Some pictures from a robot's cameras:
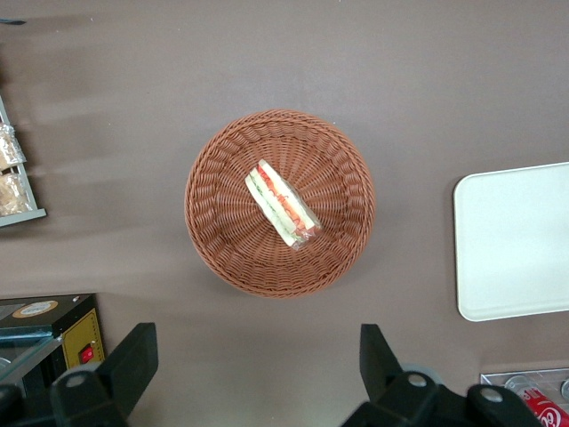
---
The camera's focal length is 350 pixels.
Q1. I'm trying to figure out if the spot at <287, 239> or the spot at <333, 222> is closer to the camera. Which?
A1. the spot at <287, 239>

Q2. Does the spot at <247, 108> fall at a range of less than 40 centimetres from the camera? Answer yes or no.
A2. no

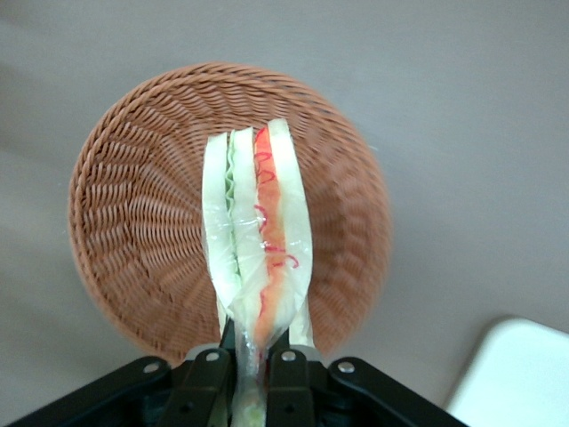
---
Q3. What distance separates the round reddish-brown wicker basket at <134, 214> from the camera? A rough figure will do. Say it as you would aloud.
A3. thirty-six centimetres

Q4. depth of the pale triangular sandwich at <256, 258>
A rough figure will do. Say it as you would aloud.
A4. fifteen centimetres

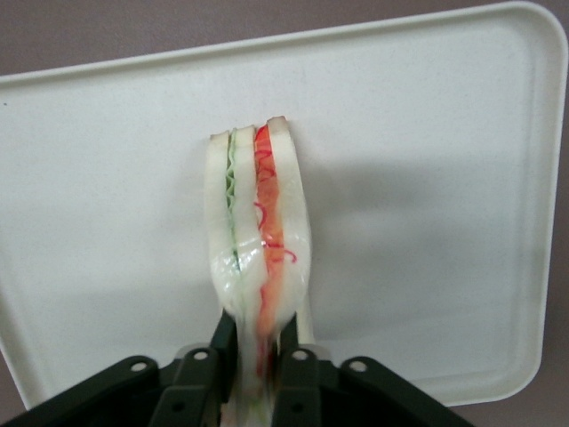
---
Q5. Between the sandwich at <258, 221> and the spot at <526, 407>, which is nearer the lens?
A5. the sandwich at <258, 221>

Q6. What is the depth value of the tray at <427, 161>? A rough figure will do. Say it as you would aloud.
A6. twenty-two centimetres

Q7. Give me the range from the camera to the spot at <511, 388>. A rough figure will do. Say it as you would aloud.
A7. twenty-six centimetres

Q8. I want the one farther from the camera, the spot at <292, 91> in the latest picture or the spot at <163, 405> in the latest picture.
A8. the spot at <292, 91> in the latest picture

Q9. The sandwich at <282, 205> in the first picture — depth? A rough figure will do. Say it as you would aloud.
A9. forty-eight centimetres

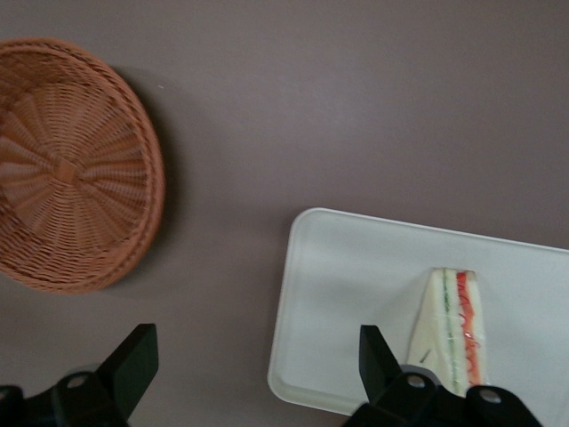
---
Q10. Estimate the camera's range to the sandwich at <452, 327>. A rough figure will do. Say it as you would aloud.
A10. thirty-six centimetres

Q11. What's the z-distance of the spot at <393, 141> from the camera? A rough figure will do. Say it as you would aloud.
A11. thirty-nine centimetres

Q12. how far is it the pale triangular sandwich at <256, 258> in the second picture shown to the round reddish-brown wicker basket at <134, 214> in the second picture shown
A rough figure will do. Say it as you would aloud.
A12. twenty-five centimetres

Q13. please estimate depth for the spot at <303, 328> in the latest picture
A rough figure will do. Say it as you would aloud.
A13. forty-four centimetres

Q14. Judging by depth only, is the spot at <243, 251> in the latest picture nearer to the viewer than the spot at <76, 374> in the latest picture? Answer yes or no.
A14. no

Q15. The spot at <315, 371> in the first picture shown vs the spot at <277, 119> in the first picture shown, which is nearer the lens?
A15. the spot at <277, 119> in the first picture shown

